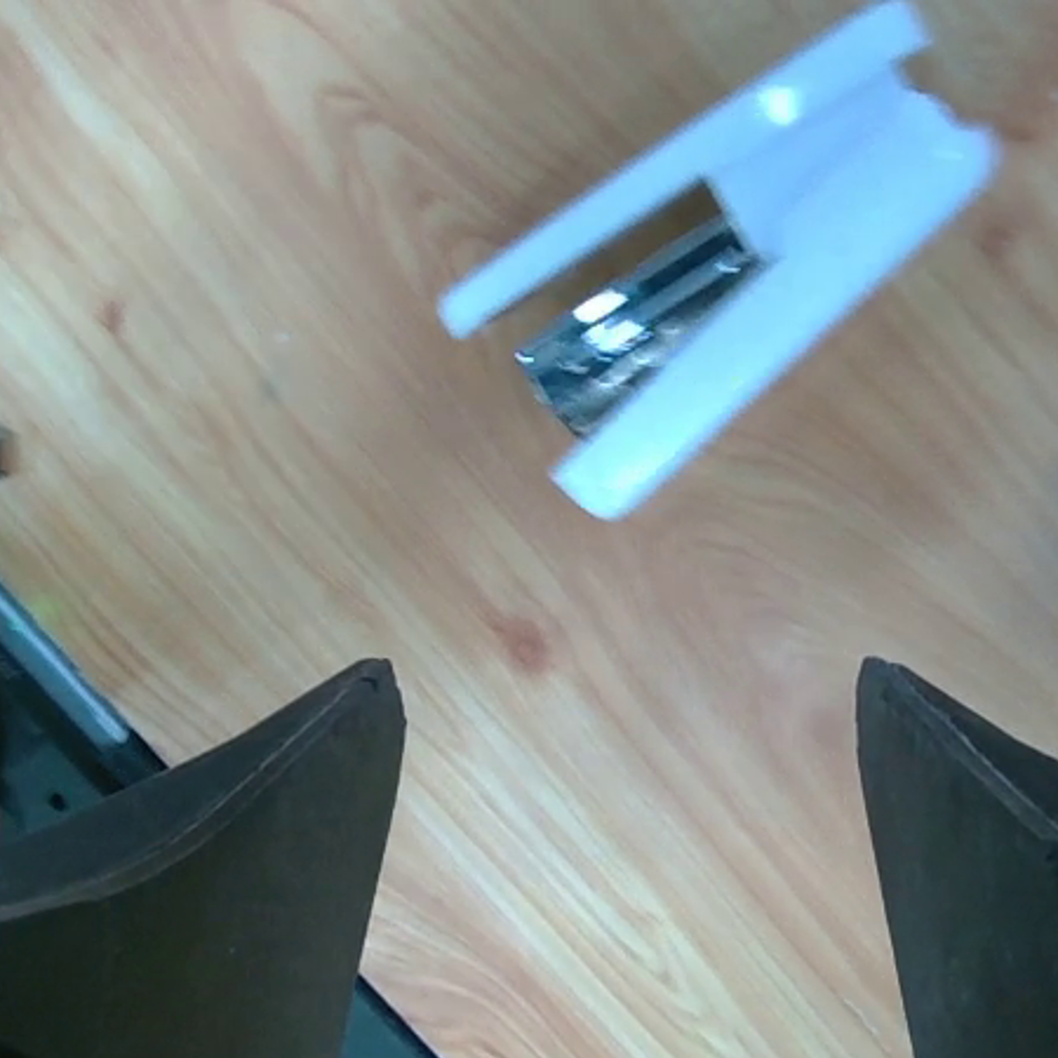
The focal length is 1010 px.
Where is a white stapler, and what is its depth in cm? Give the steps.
Position in the image: (840, 165)
Opposite edges: (541, 398), (947, 109)
Span in pixels = √((947 - 541)² + (398 - 109)²) = 498 px
Physical span ≈ 9.1 cm
Distance = focal length · physical span / span in pixels = 1010 · 9.1 / 498 = 18.5 cm
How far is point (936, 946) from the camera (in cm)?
10.7
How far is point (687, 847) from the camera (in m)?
0.26
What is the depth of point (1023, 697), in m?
0.23
